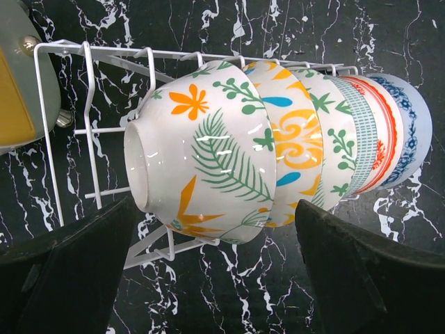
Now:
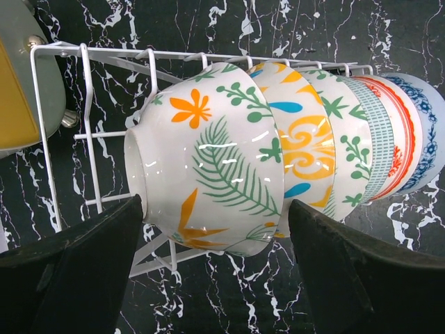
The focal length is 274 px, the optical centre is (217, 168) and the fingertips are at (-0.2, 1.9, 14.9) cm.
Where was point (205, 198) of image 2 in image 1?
[204, 185]
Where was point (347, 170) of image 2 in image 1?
[334, 161]
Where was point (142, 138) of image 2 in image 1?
[143, 130]
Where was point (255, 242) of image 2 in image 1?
[249, 228]
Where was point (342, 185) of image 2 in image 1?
[330, 175]
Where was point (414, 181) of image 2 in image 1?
[397, 175]
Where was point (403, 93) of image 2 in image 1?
[385, 92]
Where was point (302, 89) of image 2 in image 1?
[292, 85]
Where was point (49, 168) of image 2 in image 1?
[52, 160]
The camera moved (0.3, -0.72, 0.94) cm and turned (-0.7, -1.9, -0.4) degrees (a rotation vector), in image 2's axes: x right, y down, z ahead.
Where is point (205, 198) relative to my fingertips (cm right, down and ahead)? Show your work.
In image 1: (204, 185)
Lens distortion: small
With the camera's turn undone = (204, 185) rotated by (0.7, 1.9, 0.4) degrees = (213, 182)
Disparity in y = 182 − 198 = -16 px
Pixels from centre = 182 − 168 = 14 px
Depth = (focal length × move down − pixels from centre × move ahead) / disparity = (274 × (-0.72) − 14 × 0.94) / (-16) = (-197.28 − 13.16) / (-16) = -210.44 / (-16) = 13.2 cm
Right of the camera = (x − centre x) × depth / focal length = (205 − 217) × 13.2 / 274 = -0.6 cm
Down from the camera = (y − centre y) × depth / focal length = (198 − 168) × 13.2 / 274 = 1.4 cm
Offset = (right, down, depth) − fingertips = (-0.6, 1.4, 13.2) − (-0.2, 1.9, 14.9) = (-0.4, -0.5, -1.7) cm
Is that point where the fingertips would close? maybe
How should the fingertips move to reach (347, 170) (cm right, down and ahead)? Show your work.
In image 1: (334, 161)
Lens distortion: small
With the camera's turn undone = (334, 161) rotated by (0.7, 1.9, 0.4) degrees = (345, 158)
Disparity in y = 158 − 170 = -12 px
Pixels from centre = 158 − 168 = -10 px
Depth = (focal length × move down − pixels from centre × move ahead) / disparity = (274 × (-0.72) − (-10) × 0.94) / (-12) = (-197.28 − (-9.4)) / (-12) = -187.88 / (-12) = 15.7 cm
Right of the camera = (x − centre x) × depth / focal length = (347 − 217) × 15.7 / 274 = 7.4 cm
Down from the camera = (y − centre y) × depth / focal length = (170 − 168) × 15.7 / 274 = 0.1 cm
Offset = (right, down, depth) − fingertips = (7.4, 0.1, 15.7) − (-0.2, 1.9, 14.9) = (7.6, -1.8, 0.8) cm
Is that point where the fingertips would close? no
